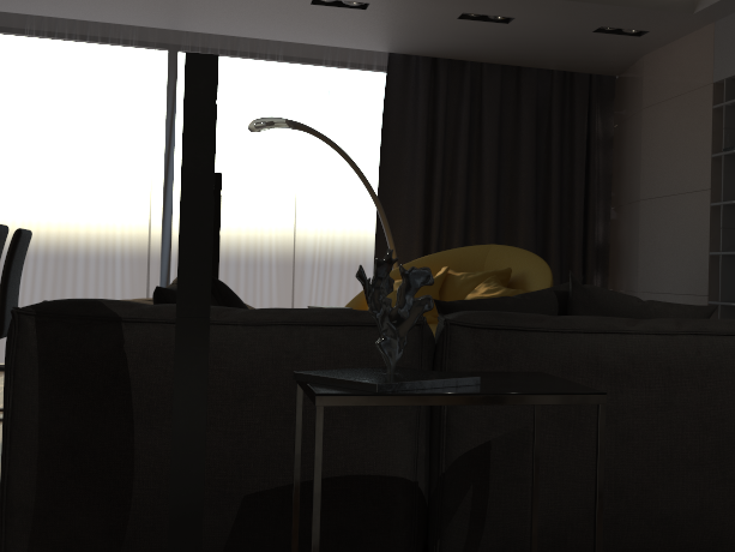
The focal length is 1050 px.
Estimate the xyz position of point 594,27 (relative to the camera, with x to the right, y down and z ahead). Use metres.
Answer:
(1.53, -1.69, 6.99)

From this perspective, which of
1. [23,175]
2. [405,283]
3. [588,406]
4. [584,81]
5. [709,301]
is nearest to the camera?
[405,283]

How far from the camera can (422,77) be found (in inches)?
330

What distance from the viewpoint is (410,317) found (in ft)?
7.65

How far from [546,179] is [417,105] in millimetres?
1282

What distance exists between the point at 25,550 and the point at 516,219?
20.9ft

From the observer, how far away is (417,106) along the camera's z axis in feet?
27.6

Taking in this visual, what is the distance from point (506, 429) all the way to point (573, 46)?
547 cm

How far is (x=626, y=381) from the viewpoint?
8.87 ft

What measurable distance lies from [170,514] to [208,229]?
0.62 metres

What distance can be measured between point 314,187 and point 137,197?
135 centimetres

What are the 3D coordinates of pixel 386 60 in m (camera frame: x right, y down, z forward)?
(0.16, -1.78, 8.76)

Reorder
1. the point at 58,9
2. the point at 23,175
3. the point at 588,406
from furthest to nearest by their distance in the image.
the point at 23,175 > the point at 58,9 > the point at 588,406

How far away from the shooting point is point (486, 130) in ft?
28.0

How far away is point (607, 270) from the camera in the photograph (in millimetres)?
8891

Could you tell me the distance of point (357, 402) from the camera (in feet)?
6.82

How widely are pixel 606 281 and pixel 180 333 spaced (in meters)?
6.96

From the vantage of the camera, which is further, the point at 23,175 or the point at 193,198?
the point at 23,175

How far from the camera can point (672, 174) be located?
7245 mm

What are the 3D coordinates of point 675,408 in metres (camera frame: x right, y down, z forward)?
(0.80, 0.35, 2.69)

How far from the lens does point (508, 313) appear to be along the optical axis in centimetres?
283

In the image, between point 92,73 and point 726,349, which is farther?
point 92,73

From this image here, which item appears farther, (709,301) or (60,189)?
(60,189)
